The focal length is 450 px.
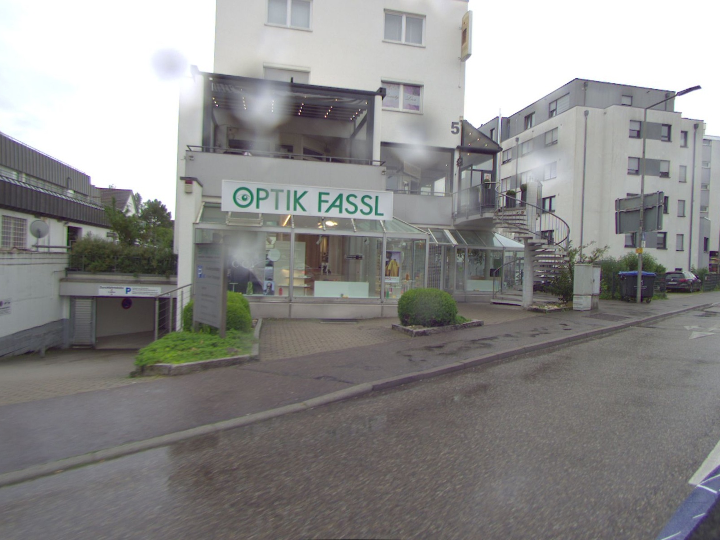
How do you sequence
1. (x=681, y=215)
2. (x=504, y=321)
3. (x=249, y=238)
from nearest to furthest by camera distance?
(x=504, y=321), (x=249, y=238), (x=681, y=215)

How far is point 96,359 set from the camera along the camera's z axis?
48.4ft

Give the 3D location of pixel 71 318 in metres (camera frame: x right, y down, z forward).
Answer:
(-12.48, 2.02, 19.18)

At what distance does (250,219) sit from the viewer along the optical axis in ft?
40.3

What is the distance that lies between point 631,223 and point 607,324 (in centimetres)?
1094

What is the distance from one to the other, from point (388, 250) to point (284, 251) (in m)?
4.39

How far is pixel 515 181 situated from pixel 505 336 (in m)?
38.8

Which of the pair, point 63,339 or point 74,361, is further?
point 63,339

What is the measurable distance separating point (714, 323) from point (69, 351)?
2241cm

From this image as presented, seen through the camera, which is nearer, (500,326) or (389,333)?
(389,333)

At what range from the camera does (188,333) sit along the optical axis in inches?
320

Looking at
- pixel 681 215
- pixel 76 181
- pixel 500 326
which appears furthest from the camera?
pixel 76 181

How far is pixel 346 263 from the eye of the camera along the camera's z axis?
19161 mm

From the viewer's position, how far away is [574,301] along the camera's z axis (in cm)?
1513

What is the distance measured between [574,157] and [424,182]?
63.4 feet

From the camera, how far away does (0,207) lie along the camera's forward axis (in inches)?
857

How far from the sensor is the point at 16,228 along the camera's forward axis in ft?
77.3

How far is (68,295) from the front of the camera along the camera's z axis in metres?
19.1

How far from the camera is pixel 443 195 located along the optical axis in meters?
19.9

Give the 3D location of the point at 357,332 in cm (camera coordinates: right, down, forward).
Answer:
(-6, 128, 952)

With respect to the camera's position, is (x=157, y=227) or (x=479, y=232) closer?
(x=479, y=232)

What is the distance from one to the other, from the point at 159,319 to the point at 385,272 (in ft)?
22.4

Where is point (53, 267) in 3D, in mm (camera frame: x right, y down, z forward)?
(-12544, -79, 18125)
